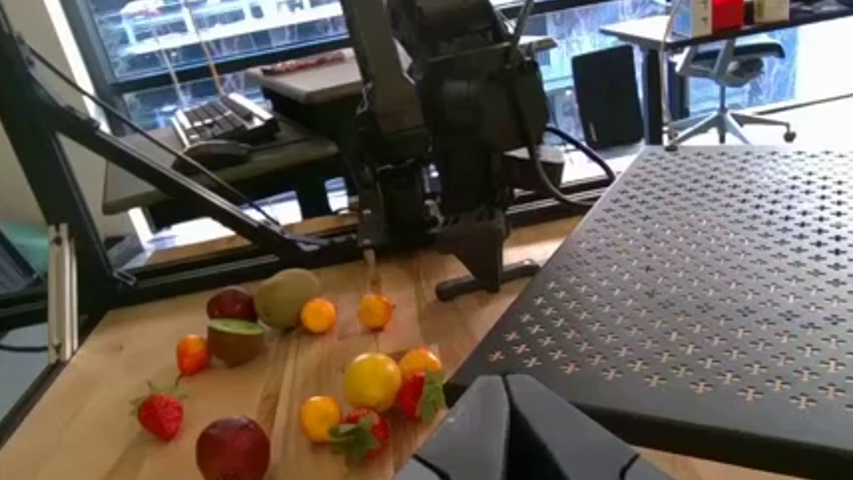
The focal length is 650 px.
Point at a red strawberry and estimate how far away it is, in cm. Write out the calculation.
Pixel: (361, 435)
Edge pixels: (343, 453), (380, 416)
Size in pixels = √((380 - 343)² + (453 - 416)²) = 52 px
Real size ≈ 3.4 cm
Depth = focal length × real size / size in pixels = 650 × 3.4 / 52 = 42.5 cm
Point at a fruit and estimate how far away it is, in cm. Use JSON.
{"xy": [232, 447], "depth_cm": 40.6}
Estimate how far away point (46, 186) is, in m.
0.669
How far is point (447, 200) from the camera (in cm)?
57.4
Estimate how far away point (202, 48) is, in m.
3.425
